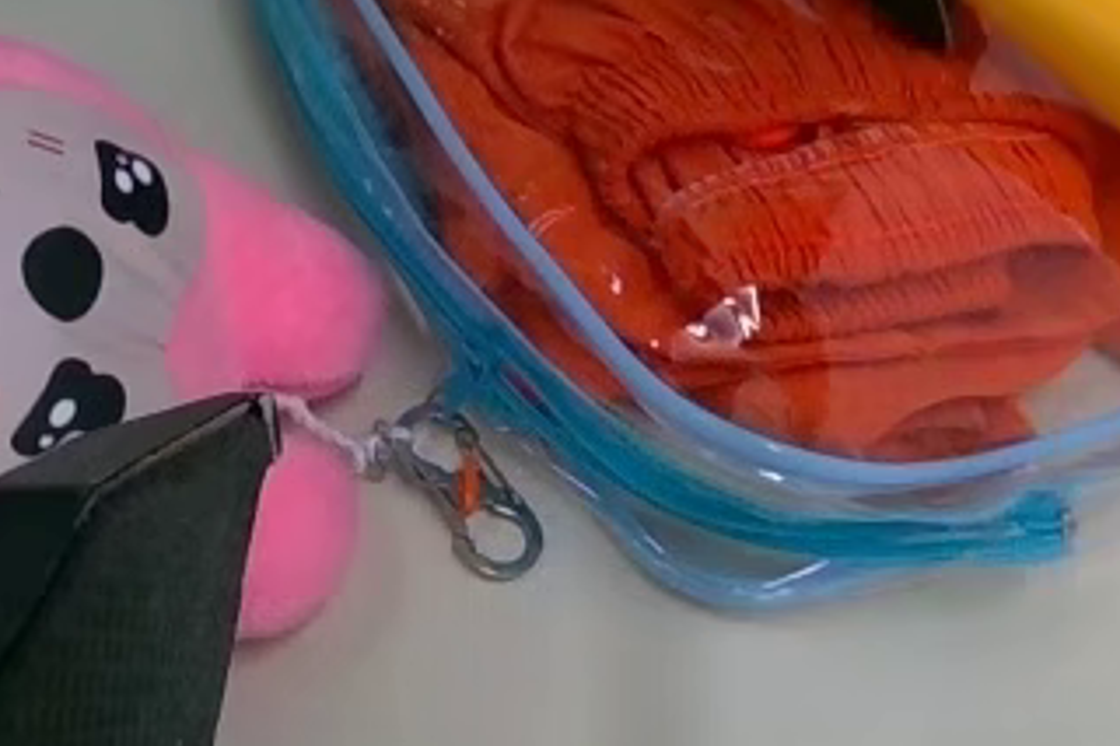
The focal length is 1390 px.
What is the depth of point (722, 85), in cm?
26.8
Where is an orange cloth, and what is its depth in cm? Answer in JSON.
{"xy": [852, 236], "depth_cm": 25.4}
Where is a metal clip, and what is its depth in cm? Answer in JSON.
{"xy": [474, 492], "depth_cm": 24.4}
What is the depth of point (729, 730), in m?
0.231
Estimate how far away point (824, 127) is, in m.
0.268
